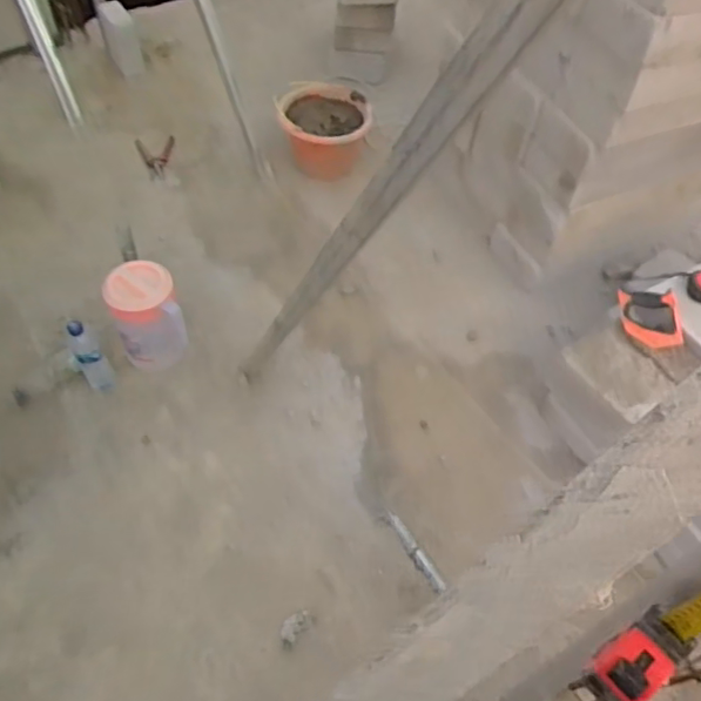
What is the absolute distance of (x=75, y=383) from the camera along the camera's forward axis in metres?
1.685

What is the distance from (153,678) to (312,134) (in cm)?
158.7

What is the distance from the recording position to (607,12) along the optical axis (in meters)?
1.400

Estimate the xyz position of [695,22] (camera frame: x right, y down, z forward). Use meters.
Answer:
(0.693, -0.657, 1.335)

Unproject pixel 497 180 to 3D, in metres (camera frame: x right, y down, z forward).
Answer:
(0.431, -0.500, 1.952)

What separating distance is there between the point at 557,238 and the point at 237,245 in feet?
2.998

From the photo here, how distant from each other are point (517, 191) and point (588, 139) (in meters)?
0.326

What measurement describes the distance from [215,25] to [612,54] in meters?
1.236

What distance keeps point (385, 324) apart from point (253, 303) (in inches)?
15.20

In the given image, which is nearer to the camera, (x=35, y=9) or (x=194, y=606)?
(x=194, y=606)

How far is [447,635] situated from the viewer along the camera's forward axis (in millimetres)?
145

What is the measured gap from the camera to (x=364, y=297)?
191.4 cm

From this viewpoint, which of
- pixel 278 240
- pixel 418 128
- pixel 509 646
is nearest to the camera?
pixel 509 646

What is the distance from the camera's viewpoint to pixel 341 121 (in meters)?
2.203

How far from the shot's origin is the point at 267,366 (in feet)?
5.867

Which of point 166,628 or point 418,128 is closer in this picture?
point 418,128

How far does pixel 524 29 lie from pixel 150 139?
2153 millimetres

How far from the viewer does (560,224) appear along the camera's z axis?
1772mm

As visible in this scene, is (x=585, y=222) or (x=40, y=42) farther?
(x=40, y=42)

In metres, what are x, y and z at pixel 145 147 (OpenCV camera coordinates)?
(-0.718, -0.710, 2.326)

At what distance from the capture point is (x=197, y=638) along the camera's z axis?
4.503ft

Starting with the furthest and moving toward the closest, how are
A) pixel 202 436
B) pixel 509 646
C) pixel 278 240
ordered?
pixel 278 240
pixel 202 436
pixel 509 646

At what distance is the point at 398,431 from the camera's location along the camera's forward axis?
1671mm
